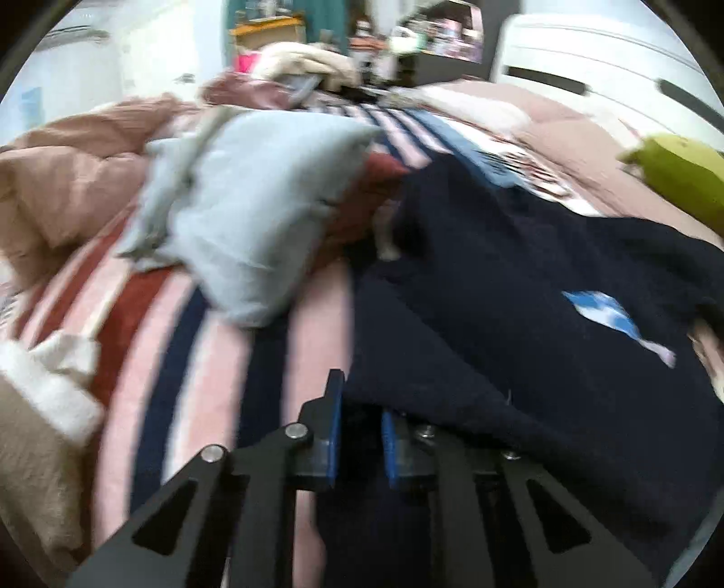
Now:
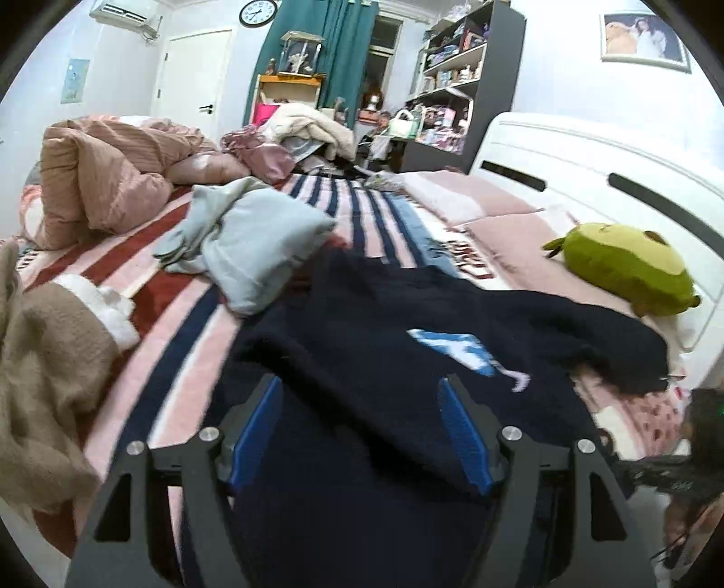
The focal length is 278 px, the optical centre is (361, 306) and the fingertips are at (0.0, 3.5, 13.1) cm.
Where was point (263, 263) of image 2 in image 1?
[262, 225]
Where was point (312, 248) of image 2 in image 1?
[344, 178]
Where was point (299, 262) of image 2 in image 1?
[328, 208]
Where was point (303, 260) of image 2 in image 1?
[335, 203]
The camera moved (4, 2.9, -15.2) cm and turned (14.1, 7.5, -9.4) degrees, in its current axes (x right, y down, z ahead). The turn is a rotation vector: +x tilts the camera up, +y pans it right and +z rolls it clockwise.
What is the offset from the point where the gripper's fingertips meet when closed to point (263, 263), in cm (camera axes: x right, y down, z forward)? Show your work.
Same point in image 1: (262, 225)
Lens distortion: too large to triangulate
Estimated depth ≈ 30.9 cm
Right of the camera ≈ -11.5 cm
Down from the camera ≈ -5.1 cm
From the fingertips = (right, down, depth) - fingertips = (-11.5, -5.1, 30.9) - (0.0, 3.5, 13.1) = (-11.5, -8.6, 17.8) cm
Would closing now pinch that exact spot? no
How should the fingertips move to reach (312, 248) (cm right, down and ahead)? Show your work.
Same point in image 1: (344, 178)
Lens distortion: too large to triangulate
Estimated depth ≈ 35.0 cm
Right of the camera ≈ -6.3 cm
Down from the camera ≈ -7.6 cm
From the fingertips = (right, down, depth) - fingertips = (-6.3, -7.6, 35.0) - (0.0, 3.5, 13.1) = (-6.3, -11.1, 21.9) cm
Would closing now pinch that exact spot? no
